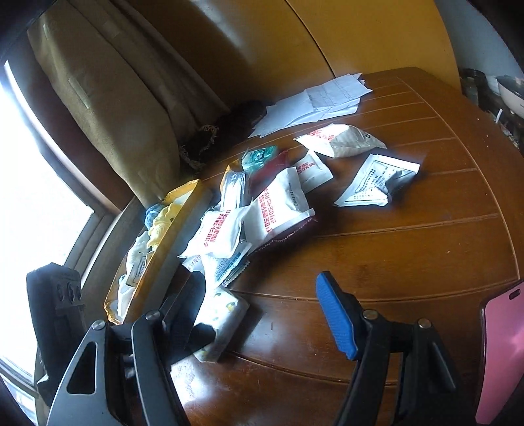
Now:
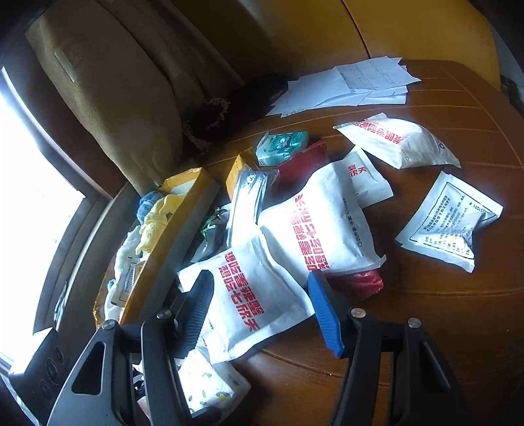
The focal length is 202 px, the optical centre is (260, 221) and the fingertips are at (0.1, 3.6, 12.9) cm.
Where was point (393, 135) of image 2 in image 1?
[332, 136]
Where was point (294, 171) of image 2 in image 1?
[265, 173]
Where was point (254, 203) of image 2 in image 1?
[238, 194]
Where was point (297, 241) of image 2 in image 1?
[261, 210]
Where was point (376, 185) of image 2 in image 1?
[320, 172]
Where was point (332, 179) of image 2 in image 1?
[284, 173]
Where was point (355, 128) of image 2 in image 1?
[308, 137]
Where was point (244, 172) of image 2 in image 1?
[230, 173]
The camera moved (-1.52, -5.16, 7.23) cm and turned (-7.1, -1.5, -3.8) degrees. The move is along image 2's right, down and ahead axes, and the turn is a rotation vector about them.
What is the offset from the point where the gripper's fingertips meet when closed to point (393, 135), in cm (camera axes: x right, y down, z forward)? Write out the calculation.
Same point in image 1: (332, 136)
Lens distortion: too large to triangulate
Estimated depth: about 14.1 cm
Right of the camera: about 12.0 cm
Down from the camera: about -7.7 cm
From the fingertips = (right, down, depth) - fingertips = (12.0, -7.7, 14.1) - (0.1, 3.6, 12.9) = (11.9, -11.3, 1.2) cm
Between the fingers? no
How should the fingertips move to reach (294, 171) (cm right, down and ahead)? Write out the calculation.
Same point in image 1: (265, 173)
Lens distortion: small
With the camera's turn undone = (265, 173) rotated by (7.1, 1.5, 3.8) degrees = (275, 146)
Shift in y = 146 - 171 = -25 px
Pixels from centre = 146 - 221 = -75 px
Depth = (focal length * move down - pixels from centre * move ahead) / shift = (202 * (-5.16) - (-75) * 7.23) / (-25) = (-1042.32 - (-542.25)) / (-25) = -500.07 / (-25) = 20.0 cm
Right of the camera = (x - centre x) * depth / focal length = (294 - 260) * 20.0 / 202 = 3.4 cm
Down from the camera = (y - centre y) * depth / focal length = (171 - 221) * 20.0 / 202 = -5.0 cm
From the fingertips = (right, down, depth) - fingertips = (3.4, -5.0, 20.0) - (0.1, 3.6, 12.9) = (3.3, -8.6, 7.1) cm
Between the fingers? no
